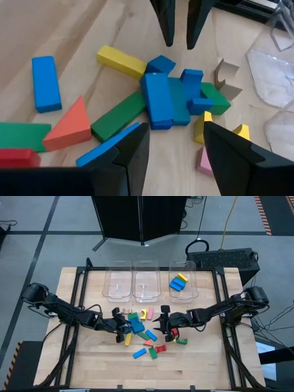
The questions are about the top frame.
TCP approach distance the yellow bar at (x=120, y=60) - 0.160 metres.
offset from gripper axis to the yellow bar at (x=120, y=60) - Left 0.064 metres and up 0.018 metres.
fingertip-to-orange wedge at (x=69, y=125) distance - 0.114 metres.
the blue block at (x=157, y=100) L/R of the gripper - Left.
